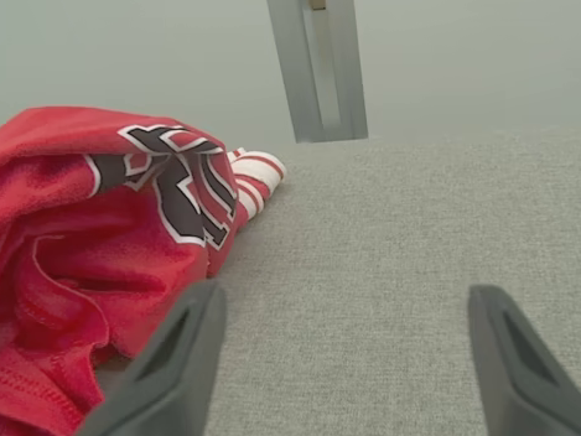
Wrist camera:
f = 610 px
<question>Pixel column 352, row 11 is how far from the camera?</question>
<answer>About 69.7 cm</answer>
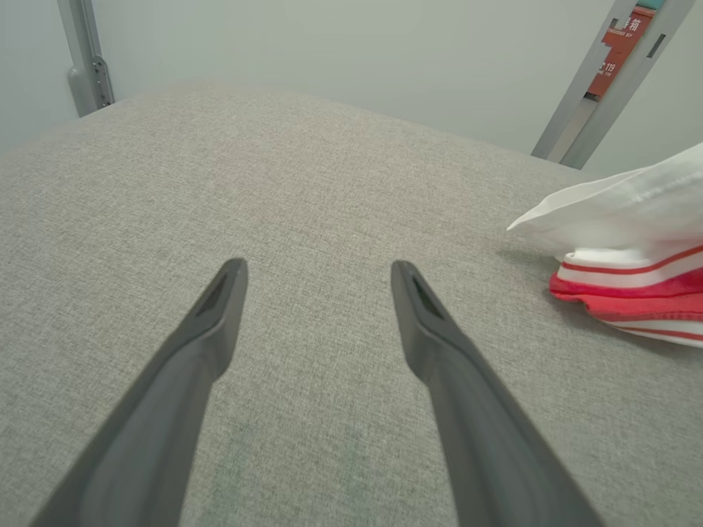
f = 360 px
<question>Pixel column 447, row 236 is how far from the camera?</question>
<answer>About 25.7 cm</answer>
